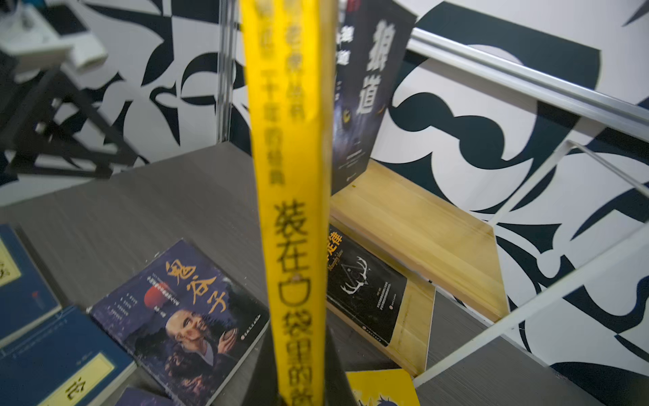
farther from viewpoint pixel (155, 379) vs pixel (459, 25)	Pixel (459, 25)
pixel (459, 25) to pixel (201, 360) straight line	0.625 m
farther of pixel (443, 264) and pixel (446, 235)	Pixel (446, 235)
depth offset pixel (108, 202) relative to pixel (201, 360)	0.157 m
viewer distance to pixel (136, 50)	0.495 m
